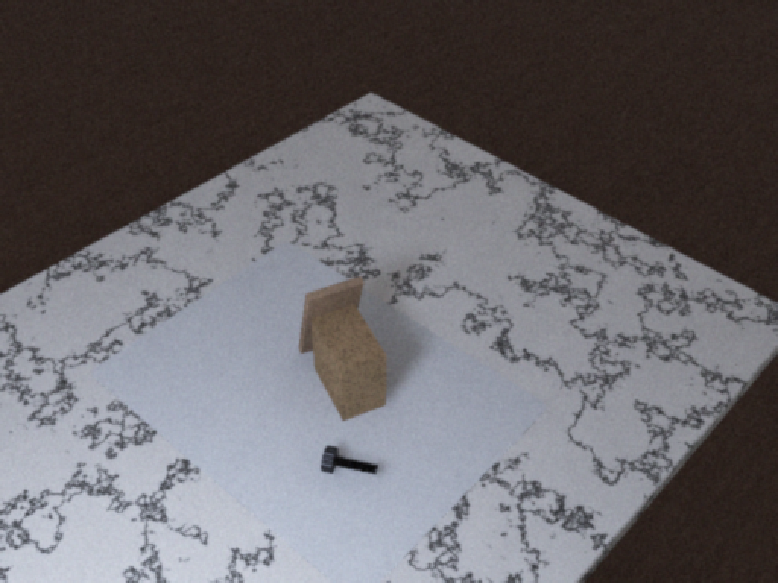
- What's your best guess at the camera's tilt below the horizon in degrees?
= 44
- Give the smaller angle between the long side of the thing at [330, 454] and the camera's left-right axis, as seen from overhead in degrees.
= 14
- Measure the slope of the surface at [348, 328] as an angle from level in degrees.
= 0
